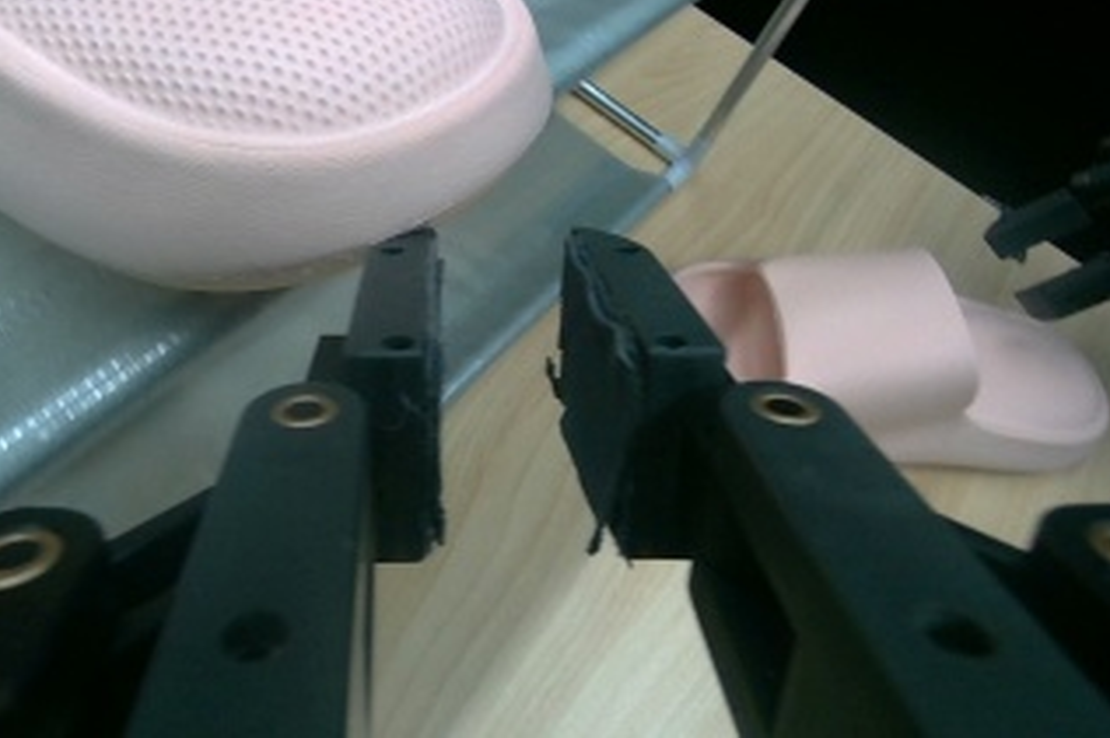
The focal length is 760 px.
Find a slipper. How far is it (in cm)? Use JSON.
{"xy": [961, 379], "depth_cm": 30.7}
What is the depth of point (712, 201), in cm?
44.3
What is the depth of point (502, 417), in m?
0.33
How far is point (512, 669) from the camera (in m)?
0.28
